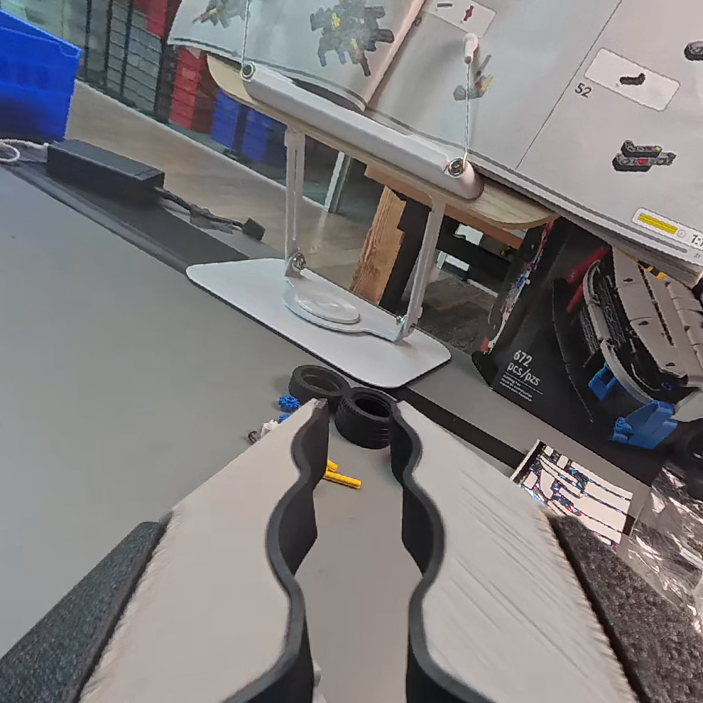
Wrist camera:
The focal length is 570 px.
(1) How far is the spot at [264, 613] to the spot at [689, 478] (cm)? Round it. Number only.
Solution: 47
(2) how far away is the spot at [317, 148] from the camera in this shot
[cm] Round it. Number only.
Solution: 529
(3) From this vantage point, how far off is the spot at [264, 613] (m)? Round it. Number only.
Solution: 0.07
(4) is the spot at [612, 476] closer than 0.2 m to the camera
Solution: no
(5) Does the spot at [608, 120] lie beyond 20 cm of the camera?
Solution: yes
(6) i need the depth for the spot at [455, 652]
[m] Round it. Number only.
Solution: 0.07
